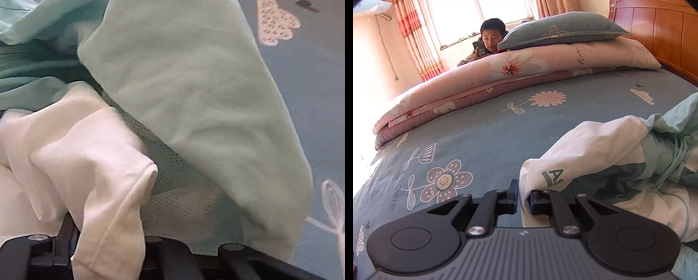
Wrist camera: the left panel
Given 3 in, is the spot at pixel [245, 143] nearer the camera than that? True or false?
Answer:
False.
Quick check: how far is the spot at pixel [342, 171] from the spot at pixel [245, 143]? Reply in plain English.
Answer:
Roughly 11.7 in.
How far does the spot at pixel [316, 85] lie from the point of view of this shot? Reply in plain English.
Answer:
The depth is 16.9 in.
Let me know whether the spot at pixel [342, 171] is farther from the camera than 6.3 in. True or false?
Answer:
True.
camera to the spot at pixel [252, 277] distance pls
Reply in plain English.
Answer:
3.1 in.
